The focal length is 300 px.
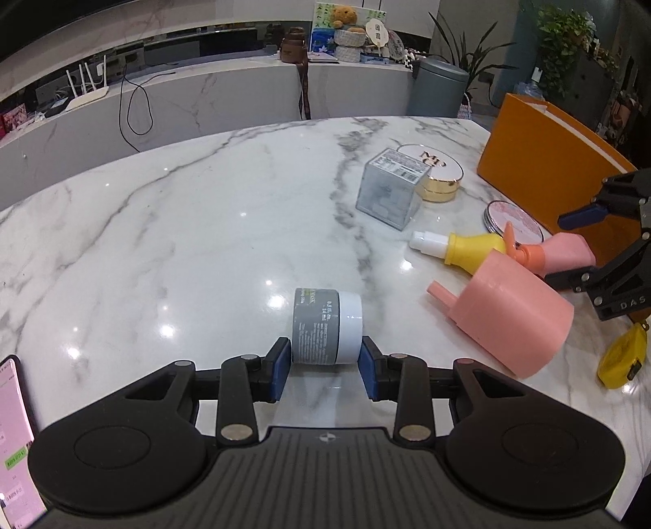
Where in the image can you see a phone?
(16,439)

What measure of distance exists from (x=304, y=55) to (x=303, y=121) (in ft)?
3.133

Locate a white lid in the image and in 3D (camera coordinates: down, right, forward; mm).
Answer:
(350, 328), at (27, 11, 140)

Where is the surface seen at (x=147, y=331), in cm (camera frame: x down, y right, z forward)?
(3.8, -11.4, 16.7)

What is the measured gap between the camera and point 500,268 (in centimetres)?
16.2

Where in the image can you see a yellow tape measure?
[625,358]

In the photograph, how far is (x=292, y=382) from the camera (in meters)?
0.160

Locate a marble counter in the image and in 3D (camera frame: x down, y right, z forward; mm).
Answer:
(203,101), at (-667, -488, 996)

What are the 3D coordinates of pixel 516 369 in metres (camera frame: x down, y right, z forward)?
(0.061, 0.117, 0.156)

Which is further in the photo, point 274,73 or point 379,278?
point 274,73

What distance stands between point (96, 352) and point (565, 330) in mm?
289

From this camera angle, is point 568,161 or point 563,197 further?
point 563,197

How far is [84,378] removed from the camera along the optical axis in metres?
0.138

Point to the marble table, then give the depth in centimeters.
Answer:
(203, 227), 23.0 centimeters

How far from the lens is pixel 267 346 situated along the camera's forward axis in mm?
172

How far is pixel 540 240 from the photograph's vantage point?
24.8 centimetres

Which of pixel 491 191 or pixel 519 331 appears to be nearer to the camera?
pixel 519 331

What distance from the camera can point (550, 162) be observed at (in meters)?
0.248

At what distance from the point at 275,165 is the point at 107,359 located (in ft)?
0.778

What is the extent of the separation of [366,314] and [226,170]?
0.674ft

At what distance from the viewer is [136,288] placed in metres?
0.186

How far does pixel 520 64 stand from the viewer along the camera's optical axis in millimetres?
1587
